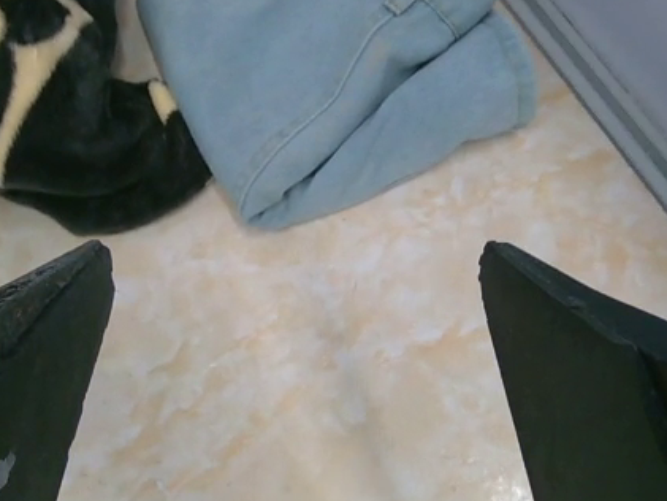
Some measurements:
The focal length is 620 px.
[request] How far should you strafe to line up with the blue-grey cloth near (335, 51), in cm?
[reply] 1.7 centimetres to the right
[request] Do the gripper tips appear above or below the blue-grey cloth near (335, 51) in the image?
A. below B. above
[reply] A.
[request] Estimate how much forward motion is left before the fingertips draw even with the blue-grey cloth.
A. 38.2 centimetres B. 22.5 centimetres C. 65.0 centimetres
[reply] B.
